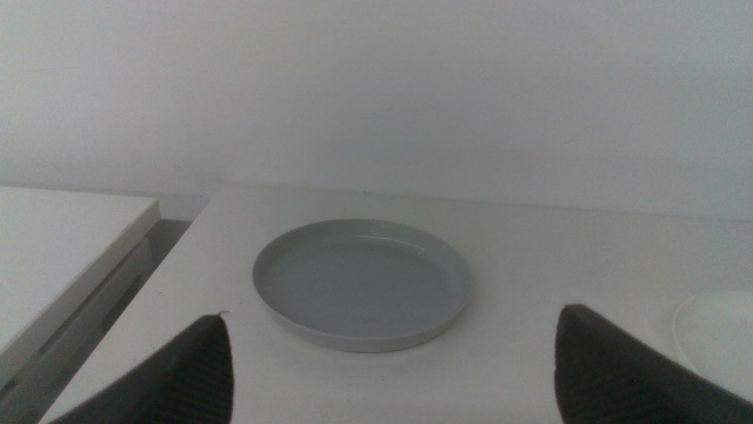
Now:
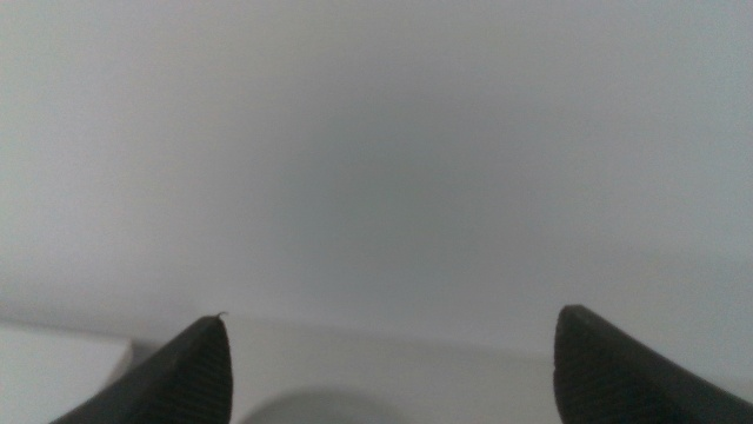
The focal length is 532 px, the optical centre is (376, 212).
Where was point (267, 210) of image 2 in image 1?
[288, 65]
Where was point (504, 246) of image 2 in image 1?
[538, 91]
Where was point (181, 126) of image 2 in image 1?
out of view
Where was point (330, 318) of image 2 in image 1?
[357, 193]
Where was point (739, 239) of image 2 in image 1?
out of view
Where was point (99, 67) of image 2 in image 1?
out of view
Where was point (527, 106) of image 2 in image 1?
out of view
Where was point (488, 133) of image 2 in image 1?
out of view
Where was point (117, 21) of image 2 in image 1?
out of view
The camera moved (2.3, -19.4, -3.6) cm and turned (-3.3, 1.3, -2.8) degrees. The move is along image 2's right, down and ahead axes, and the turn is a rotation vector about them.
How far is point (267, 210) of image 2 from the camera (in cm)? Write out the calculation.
Same point in image 1: (288, 65)
Lens distortion: small
Without the rotation = (288, 65) rotated by (3.3, -1.3, 2.8) degrees = (282, 26)
Parallax in y = 26 - 210 = -184 px
Pixels from centre = 26 - 212 = -186 px
Depth = (focal length × move down - pixels from centre × move ahead) / parallax = (532 × (-19.4) - (-186) × (-3.6)) / (-184) = (-10320.8 - 669.6) / (-184) = -10990.4 / (-184) = 59.7 cm
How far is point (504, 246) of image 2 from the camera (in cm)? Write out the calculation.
Same point in image 1: (538, 91)
Lens distortion: small
Without the rotation = (538, 91) rotated by (3.3, -1.3, 2.8) degrees = (534, 67)
Parallax in y = 67 - 246 = -179 px
Pixels from centre = 67 - 212 = -145 px
Depth = (focal length × move down - pixels from centre × move ahead) / parallax = (532 × (-19.4) - (-145) × (-3.6)) / (-179) = (-10320.8 - 522) / (-179) = -10842.8 / (-179) = 60.6 cm
